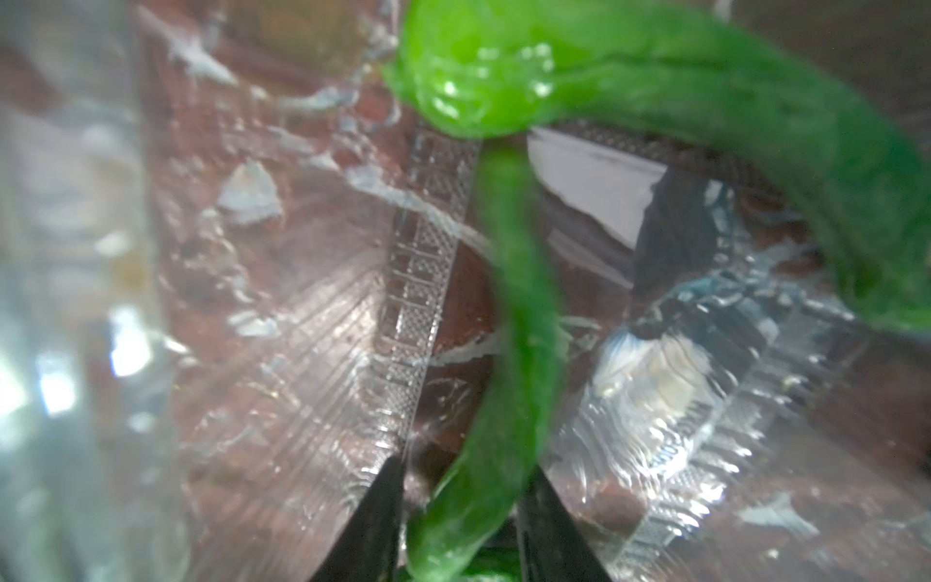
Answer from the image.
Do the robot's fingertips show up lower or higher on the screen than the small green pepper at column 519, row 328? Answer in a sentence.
The robot's fingertips are lower in the frame.
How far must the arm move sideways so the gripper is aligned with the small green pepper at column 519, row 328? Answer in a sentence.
Measured sideways from the fingers, the position of the small green pepper at column 519, row 328 is 1.4 centimeters right.
